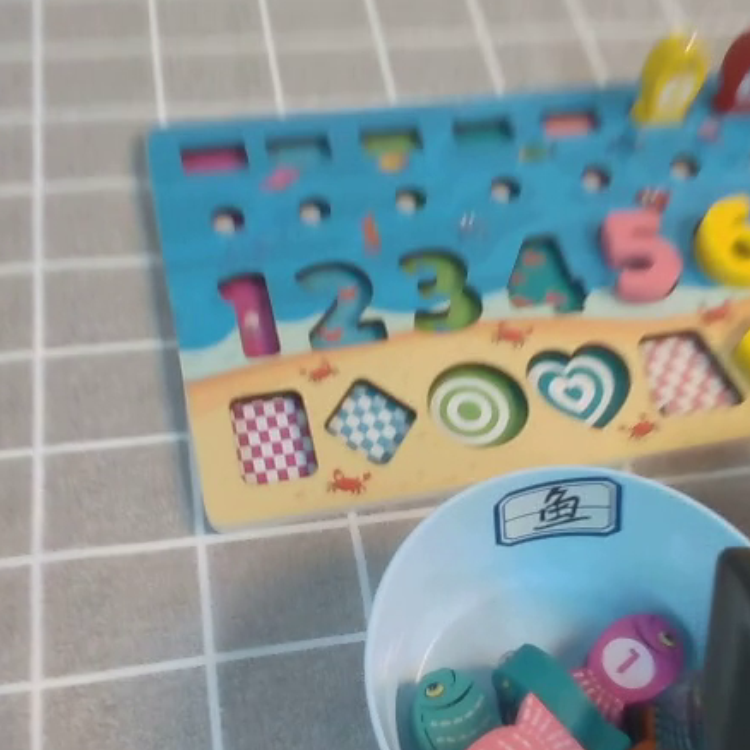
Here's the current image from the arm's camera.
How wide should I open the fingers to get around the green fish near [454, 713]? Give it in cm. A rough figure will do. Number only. 2
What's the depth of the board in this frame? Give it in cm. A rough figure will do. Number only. 37
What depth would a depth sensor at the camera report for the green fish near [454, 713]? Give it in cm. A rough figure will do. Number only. 29
